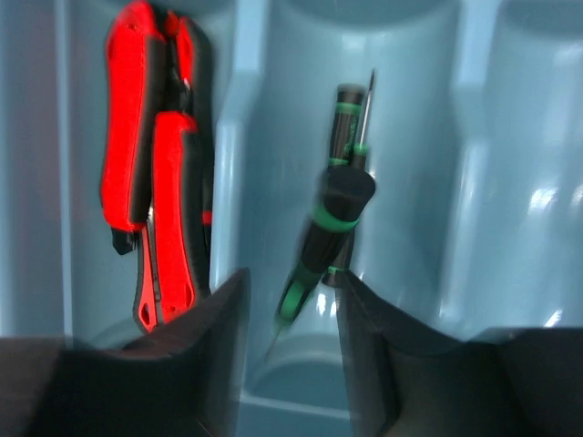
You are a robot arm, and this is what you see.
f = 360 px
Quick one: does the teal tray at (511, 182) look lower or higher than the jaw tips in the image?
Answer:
The teal tray at (511, 182) is higher in the image.
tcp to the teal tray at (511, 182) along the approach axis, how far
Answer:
8.4 centimetres or so.
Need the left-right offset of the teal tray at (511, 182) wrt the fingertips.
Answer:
I'd say 13.8 centimetres to the right.
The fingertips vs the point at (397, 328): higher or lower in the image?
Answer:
The fingertips are higher in the image.
